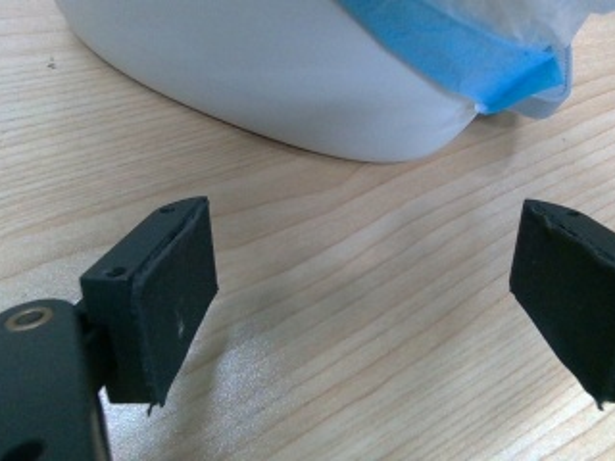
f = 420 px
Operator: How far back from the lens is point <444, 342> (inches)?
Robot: Roughly 5.2 in.
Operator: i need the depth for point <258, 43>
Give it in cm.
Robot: Looks like 12.2 cm.
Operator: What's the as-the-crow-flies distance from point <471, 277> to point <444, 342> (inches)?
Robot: approx 1.1 in
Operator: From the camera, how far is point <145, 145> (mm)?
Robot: I'd say 150 mm.
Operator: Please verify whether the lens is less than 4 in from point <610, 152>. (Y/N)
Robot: N
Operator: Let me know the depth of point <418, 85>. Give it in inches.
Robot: Estimated at 4.8 in.
